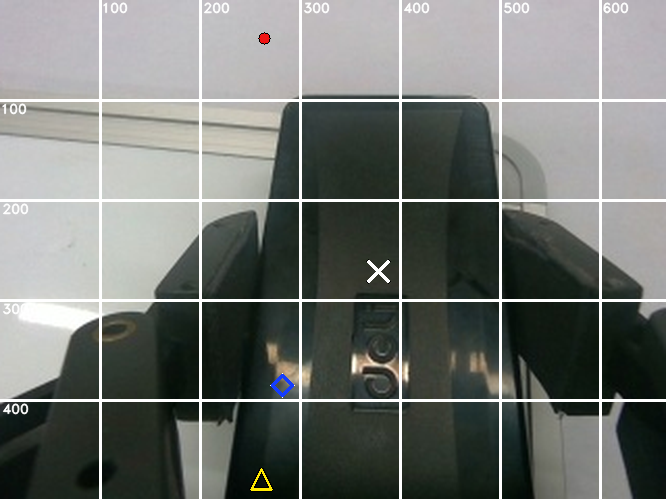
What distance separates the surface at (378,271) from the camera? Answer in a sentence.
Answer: The surface at (378,271) has a depth from the camera of 8.2 centimeters.
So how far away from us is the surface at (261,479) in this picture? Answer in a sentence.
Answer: By my estimate, the surface at (261,479) is 6.8 centimeters from the camera.
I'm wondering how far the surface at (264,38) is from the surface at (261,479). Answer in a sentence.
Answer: The real-world distance between the surface at (261,479) and the surface at (264,38) is approximately 16.4 centimeters.
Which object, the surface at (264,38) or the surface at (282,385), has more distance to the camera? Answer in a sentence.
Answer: Of the pair the surface at (264,38) and the surface at (282,385), the one farther out is the surface at (264,38).
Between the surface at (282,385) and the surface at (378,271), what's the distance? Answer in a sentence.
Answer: The distance of the surface at (282,385) from the surface at (378,271) is about 2.6 centimeters.
